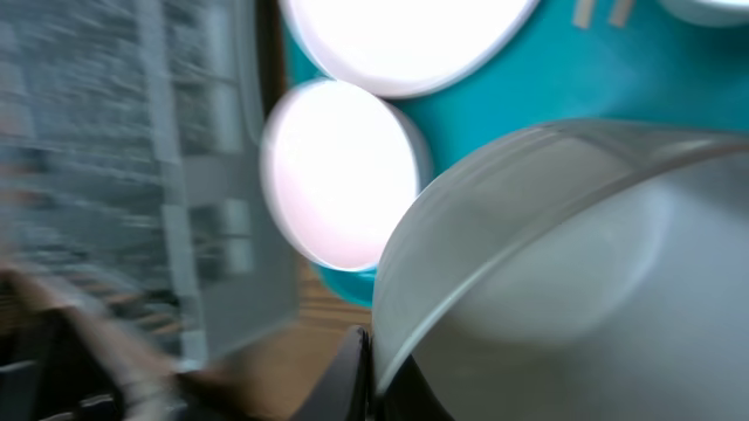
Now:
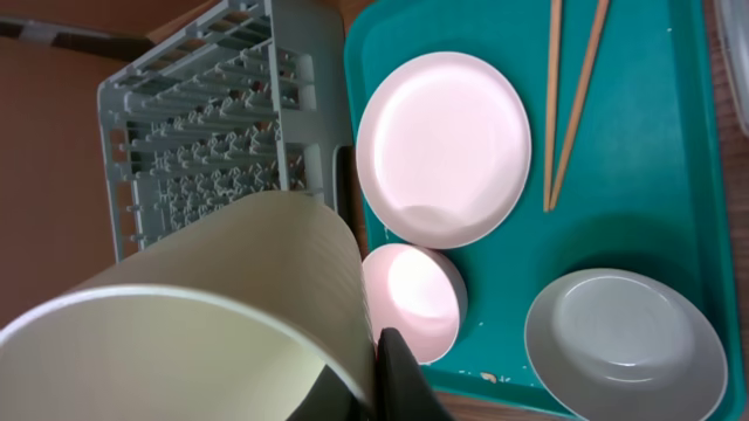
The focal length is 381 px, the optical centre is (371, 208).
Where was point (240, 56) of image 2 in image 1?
out of view
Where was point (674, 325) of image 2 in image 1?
out of view
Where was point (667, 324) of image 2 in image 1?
out of view
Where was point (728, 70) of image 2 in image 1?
out of view
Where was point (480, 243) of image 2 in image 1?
[460, 92]
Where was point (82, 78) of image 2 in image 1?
out of view
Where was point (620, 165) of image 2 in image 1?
out of view
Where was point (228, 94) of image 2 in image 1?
out of view
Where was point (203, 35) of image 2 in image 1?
out of view
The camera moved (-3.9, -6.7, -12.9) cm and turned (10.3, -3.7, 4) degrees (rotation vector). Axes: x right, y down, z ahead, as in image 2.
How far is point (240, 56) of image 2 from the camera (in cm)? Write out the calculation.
In image 1: out of view, so can't triangulate
Estimated depth: about 48.8 cm
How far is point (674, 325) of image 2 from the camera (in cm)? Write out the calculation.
In image 1: out of view, so can't triangulate
Estimated depth: about 27.6 cm
